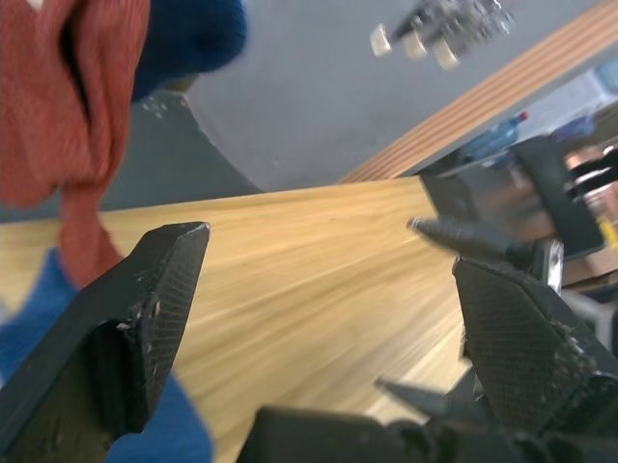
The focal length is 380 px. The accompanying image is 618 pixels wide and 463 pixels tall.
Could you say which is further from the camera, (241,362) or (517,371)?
(241,362)

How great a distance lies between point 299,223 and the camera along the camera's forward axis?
0.429 m

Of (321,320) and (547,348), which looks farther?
(321,320)

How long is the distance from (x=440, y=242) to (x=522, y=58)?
71.3 cm

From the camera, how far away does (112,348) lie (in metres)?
0.061

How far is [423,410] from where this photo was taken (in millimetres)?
173

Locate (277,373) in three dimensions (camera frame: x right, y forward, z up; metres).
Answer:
(-0.022, 0.323, -0.124)

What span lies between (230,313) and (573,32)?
0.731m

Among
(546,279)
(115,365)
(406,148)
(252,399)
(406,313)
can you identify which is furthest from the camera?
(406,148)

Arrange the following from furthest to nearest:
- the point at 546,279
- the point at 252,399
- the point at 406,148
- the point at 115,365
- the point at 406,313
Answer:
1. the point at 406,148
2. the point at 406,313
3. the point at 252,399
4. the point at 546,279
5. the point at 115,365

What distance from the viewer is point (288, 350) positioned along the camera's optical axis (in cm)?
34.0

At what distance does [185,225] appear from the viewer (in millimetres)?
93

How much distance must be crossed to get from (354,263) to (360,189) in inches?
4.83

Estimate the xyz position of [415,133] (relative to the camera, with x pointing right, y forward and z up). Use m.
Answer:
(0.241, 0.808, 0.206)

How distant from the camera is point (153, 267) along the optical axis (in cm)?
7.1

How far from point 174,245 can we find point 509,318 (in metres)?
0.072

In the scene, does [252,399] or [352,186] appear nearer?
[252,399]

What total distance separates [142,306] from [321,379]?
0.309 meters

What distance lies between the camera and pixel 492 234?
0.198 meters

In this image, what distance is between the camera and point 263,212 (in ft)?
1.341

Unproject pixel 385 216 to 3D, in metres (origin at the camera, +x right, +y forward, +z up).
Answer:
(0.113, 0.521, 0.018)

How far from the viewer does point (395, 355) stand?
405 mm
